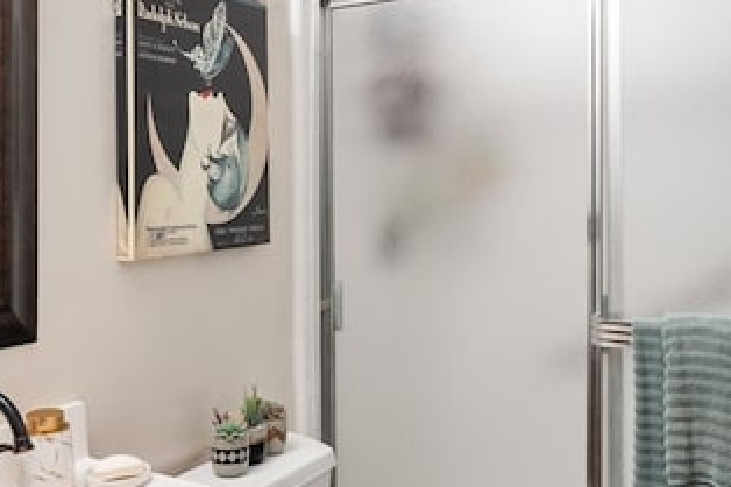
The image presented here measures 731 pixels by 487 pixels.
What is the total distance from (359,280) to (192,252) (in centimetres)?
56

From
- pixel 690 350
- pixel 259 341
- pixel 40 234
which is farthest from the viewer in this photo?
pixel 259 341

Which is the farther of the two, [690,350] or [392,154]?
[392,154]

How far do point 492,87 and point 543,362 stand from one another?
0.64 m

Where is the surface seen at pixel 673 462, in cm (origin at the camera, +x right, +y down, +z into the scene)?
(60, 43, 175)

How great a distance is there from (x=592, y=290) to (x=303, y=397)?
0.80 m

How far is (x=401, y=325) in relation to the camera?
85.4 inches

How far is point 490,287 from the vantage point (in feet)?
6.70

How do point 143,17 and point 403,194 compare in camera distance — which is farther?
point 403,194

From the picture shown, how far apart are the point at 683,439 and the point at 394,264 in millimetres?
770

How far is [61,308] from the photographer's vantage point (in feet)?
4.94

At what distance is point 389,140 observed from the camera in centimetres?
215

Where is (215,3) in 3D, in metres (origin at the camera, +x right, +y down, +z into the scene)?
(-0.33, -0.52, 1.81)

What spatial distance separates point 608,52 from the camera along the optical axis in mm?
1847

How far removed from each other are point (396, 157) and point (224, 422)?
78cm

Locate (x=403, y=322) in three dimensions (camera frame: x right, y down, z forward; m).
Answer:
(0.09, 0.19, 2.17)

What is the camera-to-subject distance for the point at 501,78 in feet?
6.52

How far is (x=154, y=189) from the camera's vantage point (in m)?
1.66

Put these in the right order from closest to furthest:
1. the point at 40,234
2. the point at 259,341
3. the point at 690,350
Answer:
the point at 40,234 < the point at 690,350 < the point at 259,341

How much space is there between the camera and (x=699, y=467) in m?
1.73

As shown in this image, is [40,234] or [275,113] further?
[275,113]

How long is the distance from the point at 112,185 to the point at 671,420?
1.19m

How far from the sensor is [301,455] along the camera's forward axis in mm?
1920
